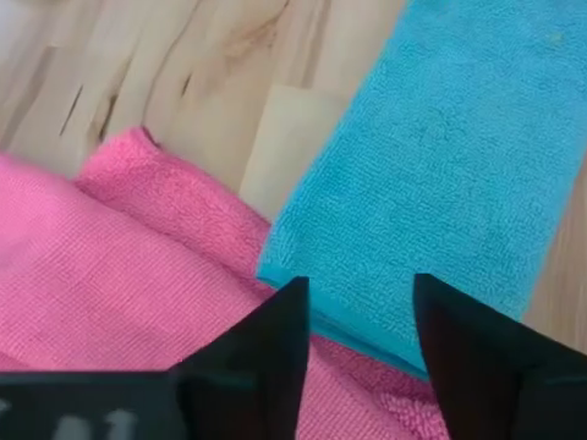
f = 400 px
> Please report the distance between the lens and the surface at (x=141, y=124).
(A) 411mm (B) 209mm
B
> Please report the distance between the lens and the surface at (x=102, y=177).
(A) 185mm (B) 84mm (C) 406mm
A
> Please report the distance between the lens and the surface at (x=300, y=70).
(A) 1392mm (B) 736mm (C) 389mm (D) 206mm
D
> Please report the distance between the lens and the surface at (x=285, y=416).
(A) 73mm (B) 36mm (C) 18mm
A
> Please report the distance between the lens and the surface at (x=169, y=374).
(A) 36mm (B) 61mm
A
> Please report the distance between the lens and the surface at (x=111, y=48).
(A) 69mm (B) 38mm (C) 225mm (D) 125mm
C
